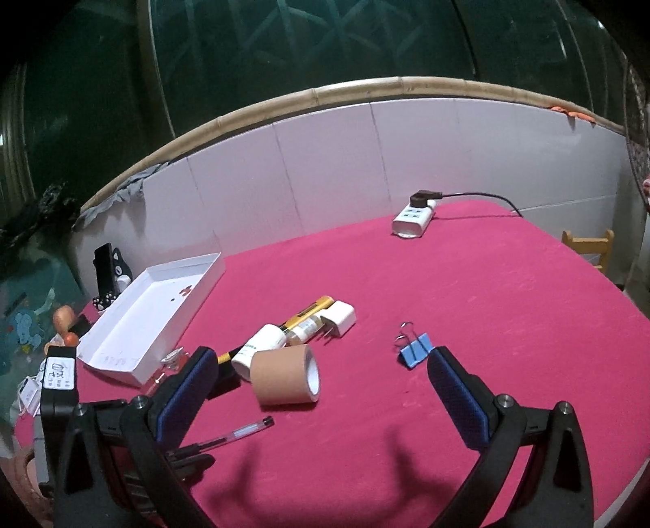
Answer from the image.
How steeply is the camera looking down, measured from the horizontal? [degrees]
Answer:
About 30 deg
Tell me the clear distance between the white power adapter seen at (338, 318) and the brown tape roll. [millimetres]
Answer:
About 48 mm
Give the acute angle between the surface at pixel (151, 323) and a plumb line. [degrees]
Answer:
About 87 deg
